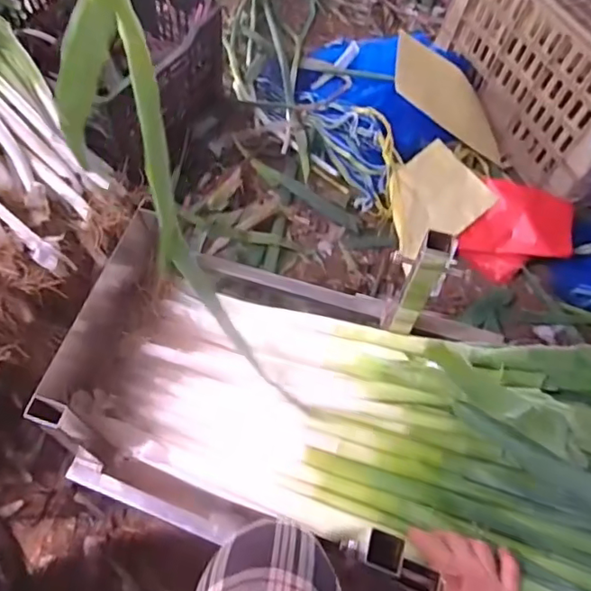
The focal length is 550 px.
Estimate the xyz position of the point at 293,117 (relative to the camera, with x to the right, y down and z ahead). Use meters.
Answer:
(-0.006, -0.383, 1.134)

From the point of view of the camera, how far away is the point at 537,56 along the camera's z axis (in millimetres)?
1011

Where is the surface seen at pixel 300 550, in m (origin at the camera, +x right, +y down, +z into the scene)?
(0.000, 0.169, 0.416)

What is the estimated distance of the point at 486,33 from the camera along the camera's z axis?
1.09m

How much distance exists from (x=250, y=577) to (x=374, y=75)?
985mm

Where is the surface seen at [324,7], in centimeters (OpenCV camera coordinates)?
(7.7, -74.6, 133.5)

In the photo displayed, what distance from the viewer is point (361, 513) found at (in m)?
0.66

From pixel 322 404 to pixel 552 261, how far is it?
593 millimetres

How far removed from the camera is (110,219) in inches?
31.42

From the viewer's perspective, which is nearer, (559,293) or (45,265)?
(45,265)

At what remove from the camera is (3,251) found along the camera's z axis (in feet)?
2.34

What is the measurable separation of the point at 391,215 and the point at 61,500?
716 mm

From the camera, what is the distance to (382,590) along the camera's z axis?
2.722 ft

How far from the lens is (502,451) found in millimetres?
682

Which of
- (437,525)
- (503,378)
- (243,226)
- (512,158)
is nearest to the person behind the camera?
(437,525)

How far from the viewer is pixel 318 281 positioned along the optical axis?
1001 millimetres

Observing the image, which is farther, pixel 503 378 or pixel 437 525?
pixel 503 378

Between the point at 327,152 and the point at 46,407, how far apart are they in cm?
77.1

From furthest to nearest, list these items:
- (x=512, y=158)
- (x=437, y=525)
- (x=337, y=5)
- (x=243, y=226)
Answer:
(x=337, y=5) → (x=512, y=158) → (x=243, y=226) → (x=437, y=525)

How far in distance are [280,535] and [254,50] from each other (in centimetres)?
110.5

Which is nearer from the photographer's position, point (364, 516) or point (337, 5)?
point (364, 516)

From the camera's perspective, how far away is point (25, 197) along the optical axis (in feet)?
2.48

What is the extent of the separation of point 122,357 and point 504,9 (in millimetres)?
941
